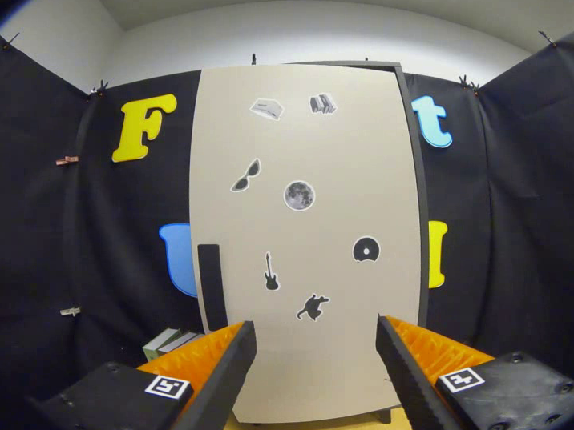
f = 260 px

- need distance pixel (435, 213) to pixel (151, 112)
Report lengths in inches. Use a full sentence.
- Going straight from pixel (435, 213) to pixel (151, 112) covers 47.3 in.
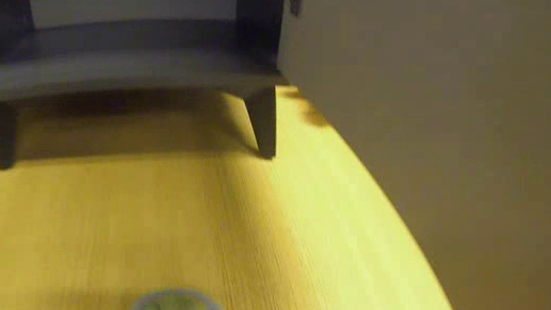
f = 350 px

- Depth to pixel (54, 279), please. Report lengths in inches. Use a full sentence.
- The camera sees pixel (54, 279) at a depth of 9.8 in.
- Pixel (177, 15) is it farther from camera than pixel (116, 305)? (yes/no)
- yes
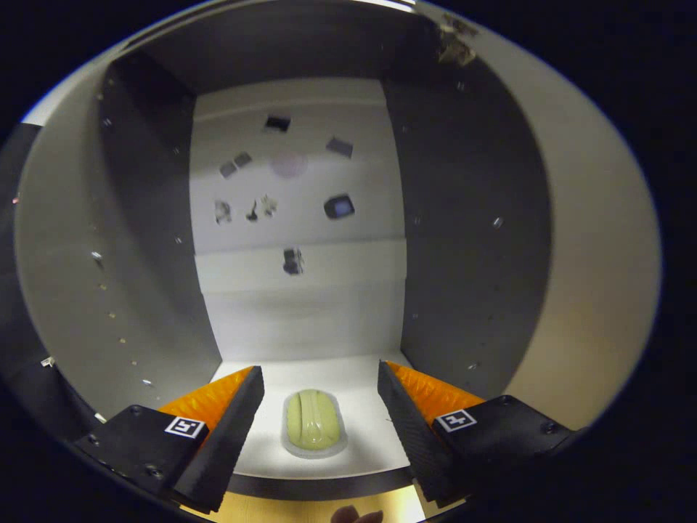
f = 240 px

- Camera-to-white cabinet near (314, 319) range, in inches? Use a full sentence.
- The white cabinet near (314, 319) has a depth from the camera of 15.3 in.
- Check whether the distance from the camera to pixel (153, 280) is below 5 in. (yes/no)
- no
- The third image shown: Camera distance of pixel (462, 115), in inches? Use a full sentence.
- The estimated depth of pixel (462, 115) from the camera is 6.9 in.
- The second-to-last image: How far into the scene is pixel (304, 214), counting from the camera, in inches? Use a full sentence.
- Pixel (304, 214) has a depth from the camera of 15.3 in.
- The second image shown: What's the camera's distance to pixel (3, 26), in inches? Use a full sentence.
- The camera sees pixel (3, 26) at a depth of 14.4 in.
